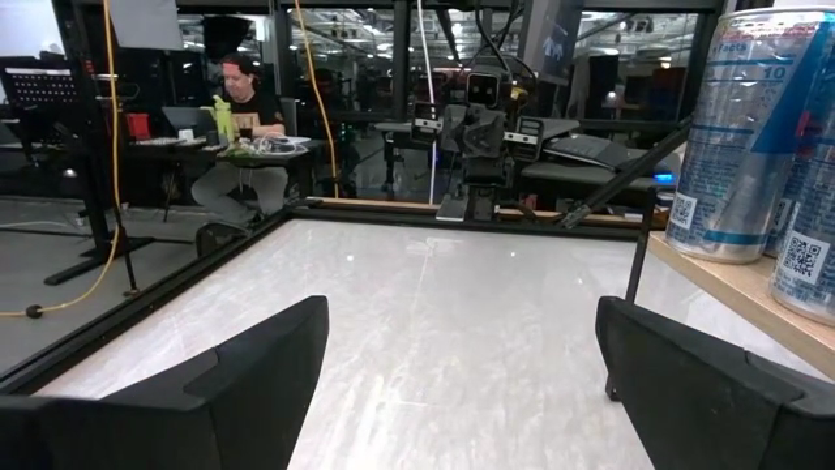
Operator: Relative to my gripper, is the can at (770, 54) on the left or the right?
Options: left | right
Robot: right
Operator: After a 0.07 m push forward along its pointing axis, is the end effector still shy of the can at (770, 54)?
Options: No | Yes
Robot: Yes
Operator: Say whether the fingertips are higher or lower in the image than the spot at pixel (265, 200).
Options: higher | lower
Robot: lower
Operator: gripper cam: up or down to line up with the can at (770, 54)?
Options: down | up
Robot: up
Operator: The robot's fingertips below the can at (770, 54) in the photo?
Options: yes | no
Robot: yes
